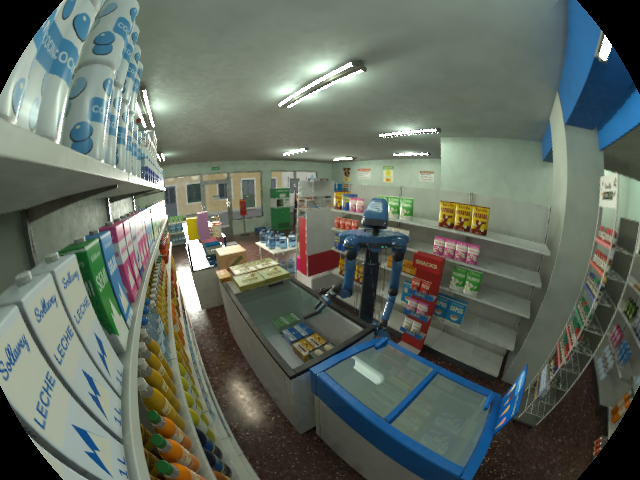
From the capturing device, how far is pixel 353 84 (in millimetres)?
1671

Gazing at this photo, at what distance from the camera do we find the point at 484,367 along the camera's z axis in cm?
147.0

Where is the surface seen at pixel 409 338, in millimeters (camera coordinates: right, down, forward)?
(1077, 1186, 2205)

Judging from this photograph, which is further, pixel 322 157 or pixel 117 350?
pixel 322 157

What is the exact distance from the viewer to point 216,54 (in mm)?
971

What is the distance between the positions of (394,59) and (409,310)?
7.687 feet

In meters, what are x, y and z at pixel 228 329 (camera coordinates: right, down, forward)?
(-1.251, 1.224, 2.535)

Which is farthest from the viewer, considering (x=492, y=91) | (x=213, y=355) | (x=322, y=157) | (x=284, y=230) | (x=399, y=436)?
(x=284, y=230)

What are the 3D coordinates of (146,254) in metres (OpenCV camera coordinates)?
(-0.701, 0.059, 0.653)

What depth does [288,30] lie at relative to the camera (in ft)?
2.762

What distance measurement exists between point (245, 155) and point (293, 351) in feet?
20.458

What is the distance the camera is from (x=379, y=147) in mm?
5149

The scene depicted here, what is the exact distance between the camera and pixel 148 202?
5515 mm

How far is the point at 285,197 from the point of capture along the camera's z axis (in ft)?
27.379

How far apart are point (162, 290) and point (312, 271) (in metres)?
2.627

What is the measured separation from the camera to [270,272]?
2.176 meters

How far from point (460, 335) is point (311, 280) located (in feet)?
7.570

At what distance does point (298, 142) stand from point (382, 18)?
4.255m

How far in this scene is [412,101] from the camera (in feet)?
6.283

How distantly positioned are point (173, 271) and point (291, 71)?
2223 mm

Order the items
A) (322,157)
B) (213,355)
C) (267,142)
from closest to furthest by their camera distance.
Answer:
(213,355) < (267,142) < (322,157)

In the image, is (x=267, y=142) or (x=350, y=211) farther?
(x=267, y=142)

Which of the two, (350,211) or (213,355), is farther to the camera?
(350,211)
